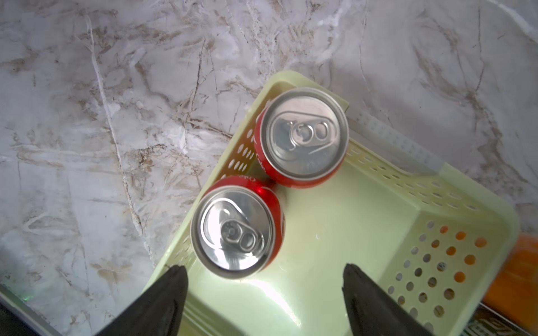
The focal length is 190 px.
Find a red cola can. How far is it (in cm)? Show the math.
Position in the image: (301, 133)
Edge pixels: (254, 138), (348, 138)
Size in pixels = 348 − 254 = 94 px
Actual size ≈ 5.9 cm
Distance = focal length × actual size / size in pixels = 190 × 5.9 / 94 = 11.9 cm
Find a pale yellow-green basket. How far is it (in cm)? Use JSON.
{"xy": [424, 229], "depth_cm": 19.6}
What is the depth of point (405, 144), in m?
0.142
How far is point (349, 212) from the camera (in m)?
0.220
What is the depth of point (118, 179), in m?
0.254
